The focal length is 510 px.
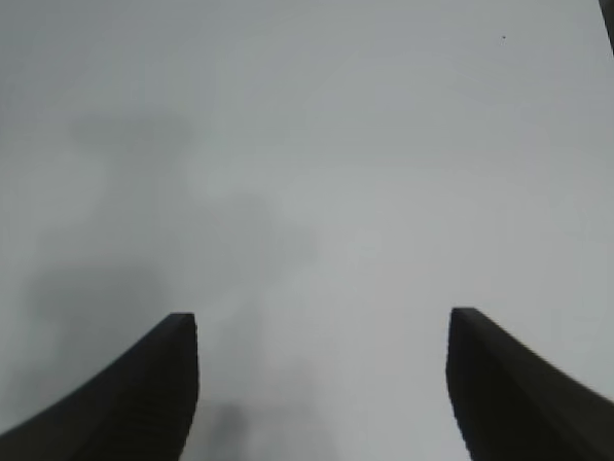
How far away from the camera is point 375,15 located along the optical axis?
0.461 metres

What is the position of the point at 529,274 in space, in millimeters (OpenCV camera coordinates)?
(153, 30, 357)

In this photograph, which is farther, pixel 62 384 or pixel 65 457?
pixel 62 384

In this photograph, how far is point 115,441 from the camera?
0.077 meters

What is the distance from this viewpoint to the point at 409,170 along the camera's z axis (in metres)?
0.391

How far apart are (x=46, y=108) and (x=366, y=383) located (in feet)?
1.041

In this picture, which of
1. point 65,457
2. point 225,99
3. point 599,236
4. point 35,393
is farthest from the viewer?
point 225,99

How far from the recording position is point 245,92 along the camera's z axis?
1.373 ft

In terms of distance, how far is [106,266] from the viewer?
349 millimetres

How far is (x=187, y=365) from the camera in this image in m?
0.111

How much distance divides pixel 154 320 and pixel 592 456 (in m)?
0.303

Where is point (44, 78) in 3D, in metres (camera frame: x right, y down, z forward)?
(-0.212, -0.123, 0.417)

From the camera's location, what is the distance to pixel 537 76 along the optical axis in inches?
17.13

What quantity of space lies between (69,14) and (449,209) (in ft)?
1.200

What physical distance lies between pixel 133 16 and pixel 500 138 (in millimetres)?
331

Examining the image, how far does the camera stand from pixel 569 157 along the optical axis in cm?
40.0

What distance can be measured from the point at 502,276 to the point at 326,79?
0.686ft

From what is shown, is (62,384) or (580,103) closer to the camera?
(62,384)

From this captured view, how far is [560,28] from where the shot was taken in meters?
0.461

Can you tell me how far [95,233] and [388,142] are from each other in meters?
0.226

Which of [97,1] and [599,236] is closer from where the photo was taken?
[599,236]

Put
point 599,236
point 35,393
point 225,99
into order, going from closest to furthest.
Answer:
point 35,393 < point 599,236 < point 225,99

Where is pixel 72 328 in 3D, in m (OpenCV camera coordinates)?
(-0.148, 0.062, 0.331)
